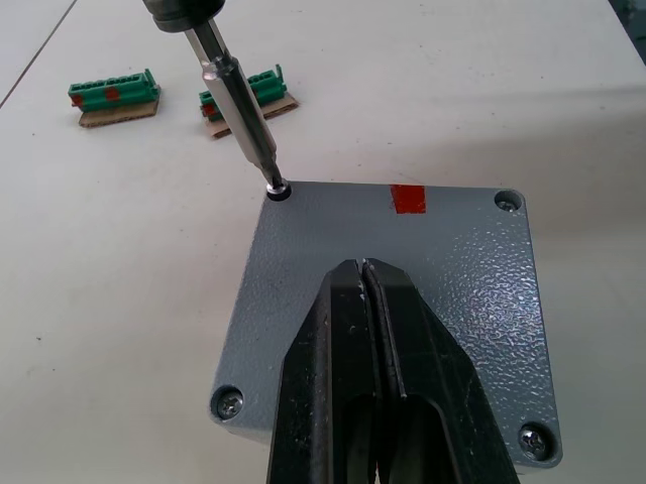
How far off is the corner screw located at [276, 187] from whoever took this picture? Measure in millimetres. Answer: 117 mm
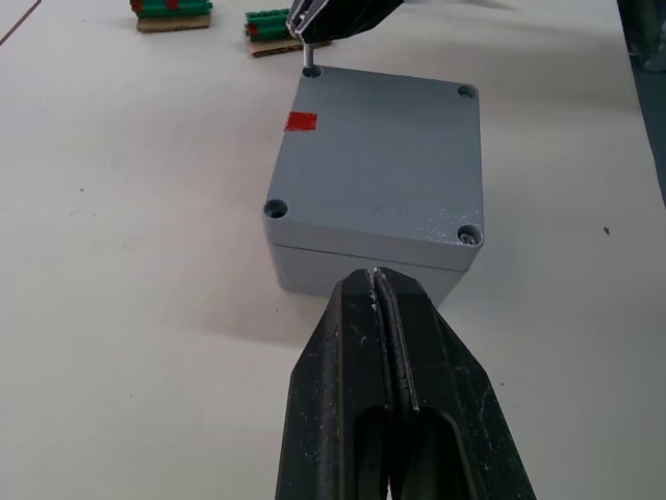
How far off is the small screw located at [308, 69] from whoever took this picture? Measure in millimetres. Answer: 159 mm
